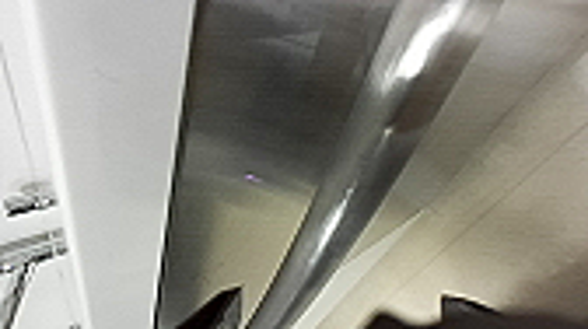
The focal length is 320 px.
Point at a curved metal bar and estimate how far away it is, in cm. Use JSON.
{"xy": [435, 26], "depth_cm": 11.5}
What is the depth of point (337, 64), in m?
0.14
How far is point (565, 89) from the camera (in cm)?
64.2
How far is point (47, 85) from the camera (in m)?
0.09
